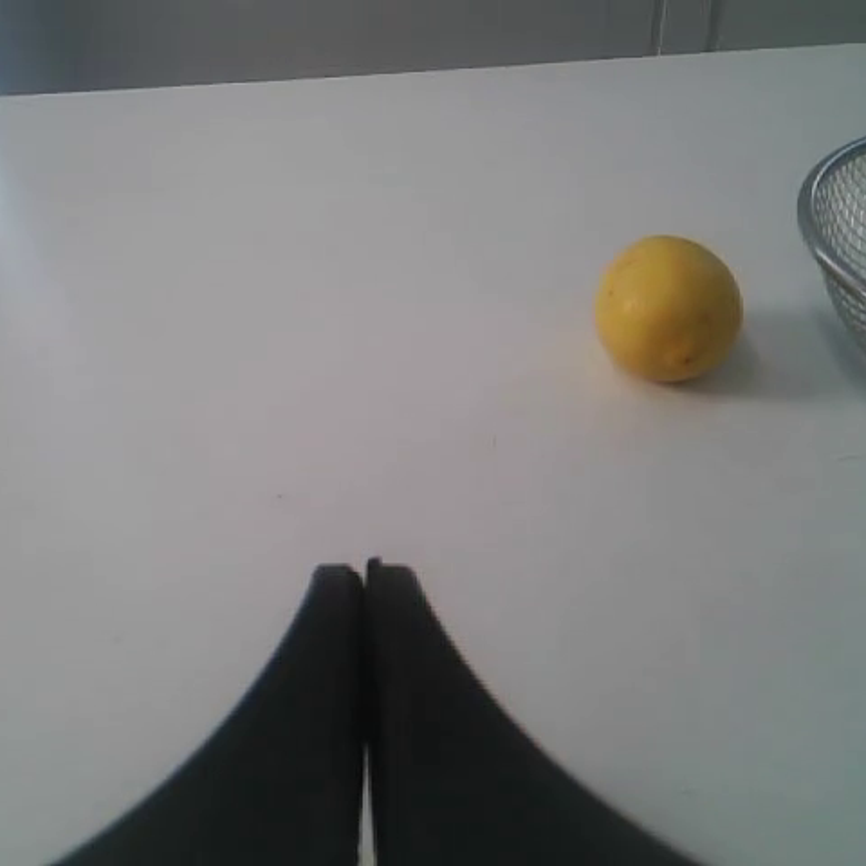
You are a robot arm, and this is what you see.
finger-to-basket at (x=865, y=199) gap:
14.8 inches
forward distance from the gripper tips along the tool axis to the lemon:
9.1 inches
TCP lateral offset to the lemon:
right: 4.7 inches
